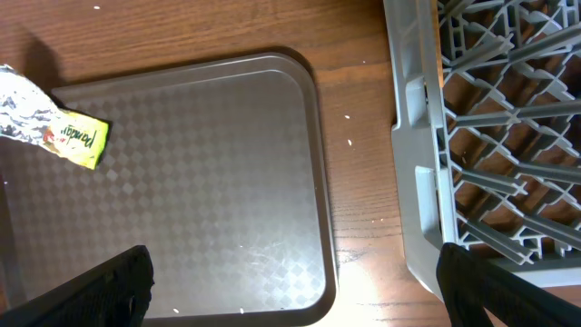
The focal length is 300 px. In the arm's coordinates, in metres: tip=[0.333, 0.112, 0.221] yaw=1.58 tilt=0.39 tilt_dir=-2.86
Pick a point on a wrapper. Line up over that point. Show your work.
Wrapper: pixel (51, 127)
Going straight down, the gripper lands at: (311, 184)
Offset right in the picture ≈ -0.289 m
Offset up in the picture ≈ 0.059 m
Picture right, in the arm's axes = (cos(yaw), sin(yaw)) = (cos(1.58), sin(1.58)) = (-0.009, 1.000)
Picture up, in the arm's axes = (-sin(yaw), cos(yaw)) = (-1.000, -0.009)
Move = offset right × picture right + offset up × picture up = -0.289 × (-0.009, 1.000) + 0.059 × (-1.000, -0.009) = (-0.056, -0.290) m
Target = tip + move = (0.333, 0.112) + (-0.056, -0.290) = (0.277, -0.178) m
Distance to move = √((-0.056)² + (-0.290)²) = 0.295 m
Lined up before moving (within 0.02 m)? 0.295 ≥ 0.02, so no
